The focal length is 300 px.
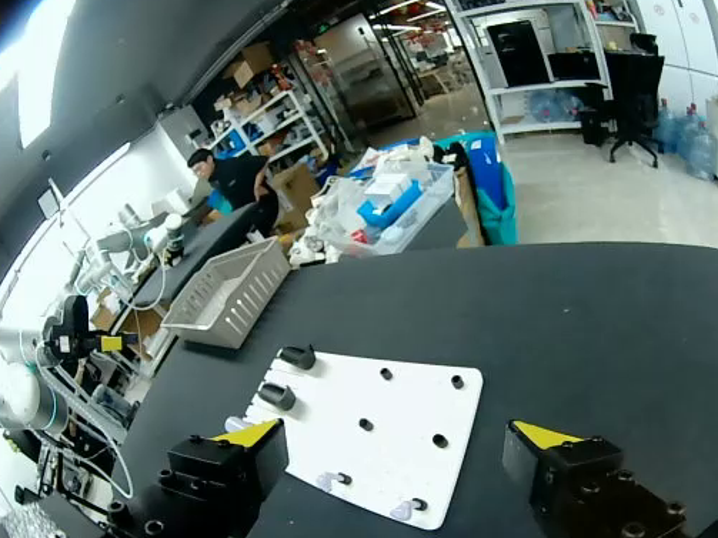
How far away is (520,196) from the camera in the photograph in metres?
1.784

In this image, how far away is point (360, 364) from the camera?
340 millimetres

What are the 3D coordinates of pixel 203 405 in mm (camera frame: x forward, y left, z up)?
(449, 288, -231)

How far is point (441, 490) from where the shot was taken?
19.1cm

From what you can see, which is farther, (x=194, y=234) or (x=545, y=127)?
(x=545, y=127)

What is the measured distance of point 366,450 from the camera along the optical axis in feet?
0.831

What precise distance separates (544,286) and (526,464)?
29.4cm

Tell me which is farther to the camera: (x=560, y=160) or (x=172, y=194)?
(x=172, y=194)

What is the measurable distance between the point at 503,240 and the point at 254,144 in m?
3.740

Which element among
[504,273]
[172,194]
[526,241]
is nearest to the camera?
[504,273]

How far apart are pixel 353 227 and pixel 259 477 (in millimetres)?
1020

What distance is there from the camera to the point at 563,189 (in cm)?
164.8

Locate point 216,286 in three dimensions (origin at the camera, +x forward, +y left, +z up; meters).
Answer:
(0.807, 0.416, -0.037)

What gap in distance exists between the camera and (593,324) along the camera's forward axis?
9.23 inches

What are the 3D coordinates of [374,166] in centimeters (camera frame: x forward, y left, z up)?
(153.1, -7.1, 54.6)

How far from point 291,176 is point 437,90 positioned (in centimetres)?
340.8

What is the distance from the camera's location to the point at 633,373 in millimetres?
175

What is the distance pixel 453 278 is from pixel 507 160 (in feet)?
7.903

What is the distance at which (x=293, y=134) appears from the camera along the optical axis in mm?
3541

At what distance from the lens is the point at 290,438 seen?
0.305m

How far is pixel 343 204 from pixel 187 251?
3.726ft

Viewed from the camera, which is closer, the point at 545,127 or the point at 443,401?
the point at 443,401

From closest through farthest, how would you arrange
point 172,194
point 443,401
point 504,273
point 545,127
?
point 443,401 → point 504,273 → point 545,127 → point 172,194
